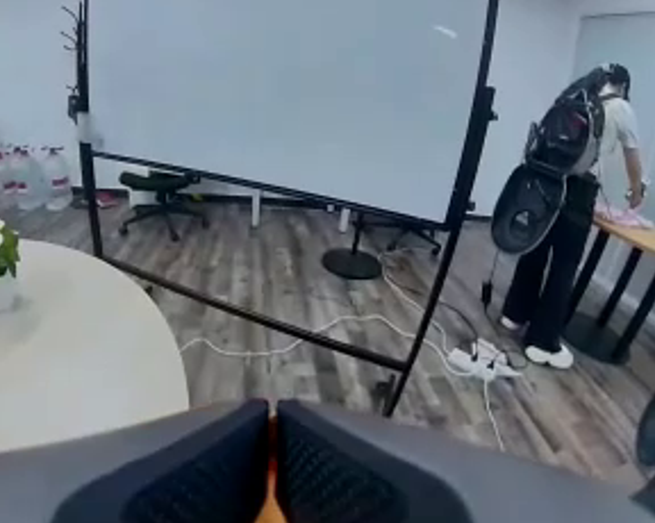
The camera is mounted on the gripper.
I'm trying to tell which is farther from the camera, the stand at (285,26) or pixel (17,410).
I'd go with the stand at (285,26).
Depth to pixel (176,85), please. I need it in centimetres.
Roughly 80.4 cm.
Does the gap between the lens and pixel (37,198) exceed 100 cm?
yes
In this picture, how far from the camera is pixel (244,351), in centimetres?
Roughly 144.9 cm from the viewpoint.
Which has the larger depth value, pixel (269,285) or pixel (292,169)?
Pixel (269,285) sits farther back.
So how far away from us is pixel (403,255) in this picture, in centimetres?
Its depth is about 259.1 cm.
